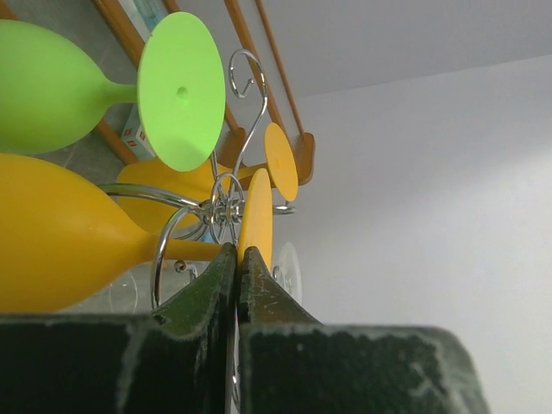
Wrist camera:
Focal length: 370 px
Straight-line distance, the point at x=523, y=114 to the orange bowl seen at x=5, y=233: 0.906 m.
The camera sees the orange bowl seen at x=5, y=233 at a depth of 0.138 m.
A straight line from the point at x=59, y=191 to the point at x=470, y=25 would be 0.815 m long.
